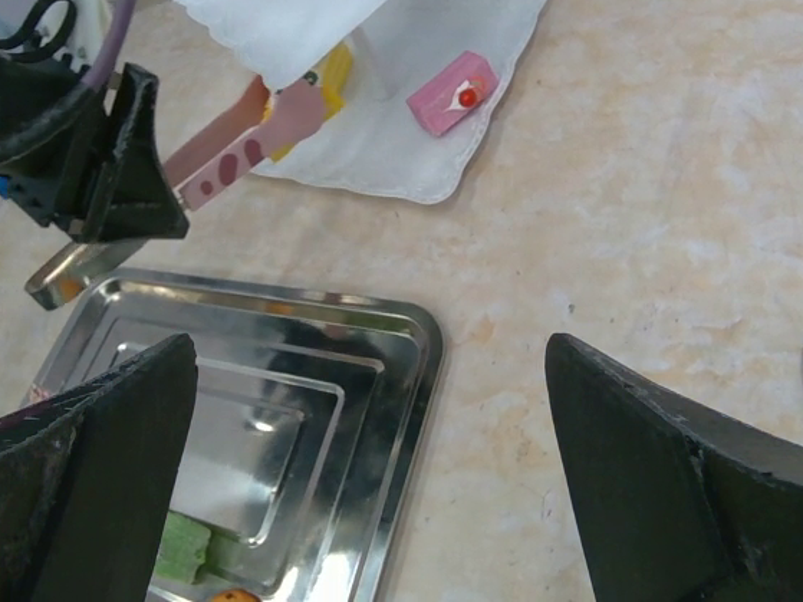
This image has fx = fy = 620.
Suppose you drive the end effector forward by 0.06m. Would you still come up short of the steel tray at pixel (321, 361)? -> yes
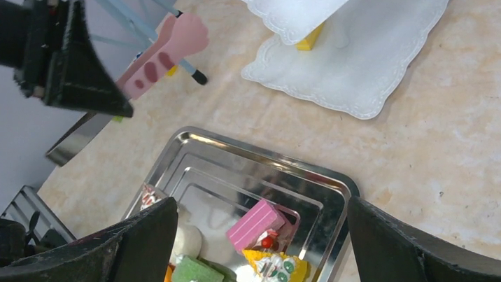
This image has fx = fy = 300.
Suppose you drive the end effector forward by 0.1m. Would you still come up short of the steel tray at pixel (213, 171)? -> yes
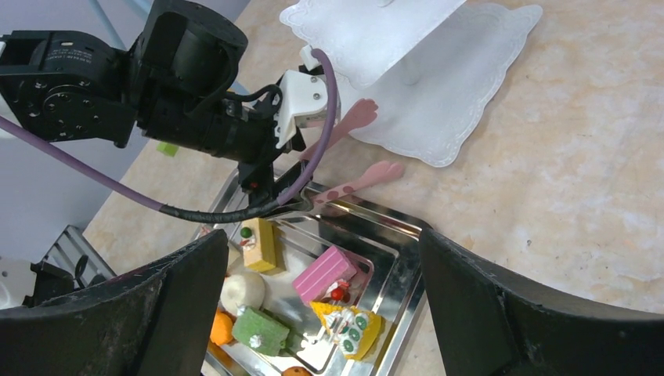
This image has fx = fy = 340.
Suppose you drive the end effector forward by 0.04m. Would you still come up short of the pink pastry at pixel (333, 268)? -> yes
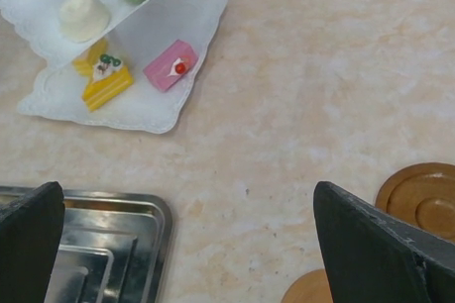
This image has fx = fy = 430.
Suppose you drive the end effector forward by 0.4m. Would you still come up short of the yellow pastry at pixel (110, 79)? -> no
